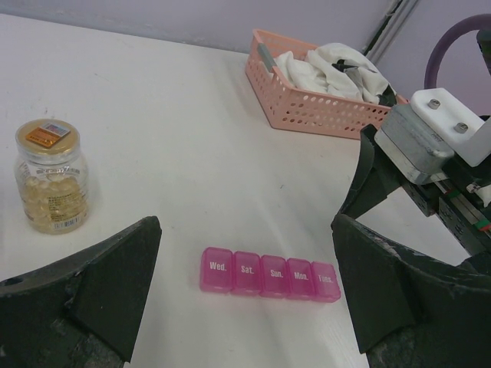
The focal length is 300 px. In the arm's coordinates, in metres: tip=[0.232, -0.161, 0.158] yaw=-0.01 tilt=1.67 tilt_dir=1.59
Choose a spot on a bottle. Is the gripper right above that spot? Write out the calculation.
Bottle: pixel (51, 172)
Going straight down, the gripper lands at: (186, 329)
Gap right in the picture ≈ -0.127 m
Gap up in the picture ≈ 0.073 m
Picture right, in the arm's axes = (cos(yaw), sin(yaw)) = (cos(-0.01), sin(-0.01)) = (1.000, -0.010)
Picture up, in the arm's axes = (-sin(yaw), cos(yaw)) = (0.010, 1.000)
Move = gap right × picture right + gap up × picture up = -0.127 × (1.000, -0.010) + 0.073 × (0.010, 1.000) = (-0.126, 0.074) m
New position = tip + move = (0.232, -0.161) + (-0.126, 0.074) = (0.106, -0.087) m
Distance to move = √((-0.126)² + 0.074²) = 0.146 m
Lined up (within 0.02 m)? 0.146 ≥ 0.02, so no
